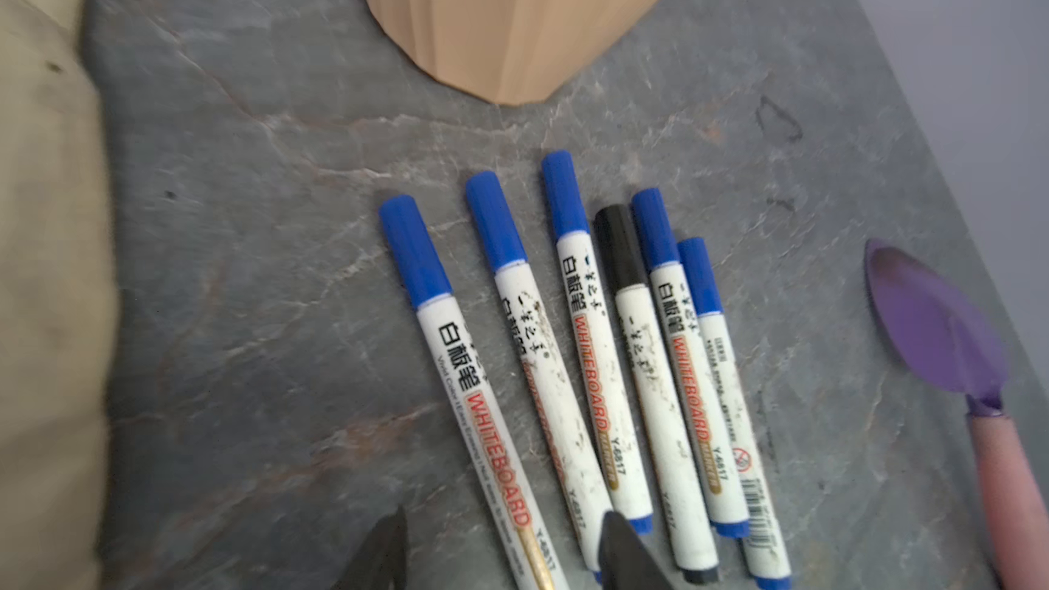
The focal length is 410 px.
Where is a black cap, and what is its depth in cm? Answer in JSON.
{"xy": [621, 256], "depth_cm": 17.2}
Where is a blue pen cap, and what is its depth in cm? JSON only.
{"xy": [694, 253], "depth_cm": 18.9}
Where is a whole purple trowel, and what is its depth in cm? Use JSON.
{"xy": [945, 339], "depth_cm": 24.2}
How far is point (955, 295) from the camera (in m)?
0.257
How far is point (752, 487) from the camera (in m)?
0.165
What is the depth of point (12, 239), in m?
0.094
